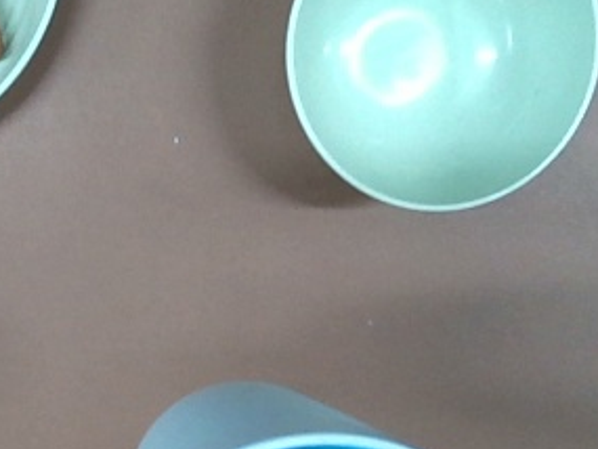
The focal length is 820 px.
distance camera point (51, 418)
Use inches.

15.6 inches.

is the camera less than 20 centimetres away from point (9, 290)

Nope.

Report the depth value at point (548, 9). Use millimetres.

385 millimetres.

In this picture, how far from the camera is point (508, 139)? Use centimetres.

39.3 centimetres.

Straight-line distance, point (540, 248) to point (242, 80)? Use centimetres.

17.5 centimetres.

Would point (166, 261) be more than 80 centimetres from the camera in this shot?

Nope.

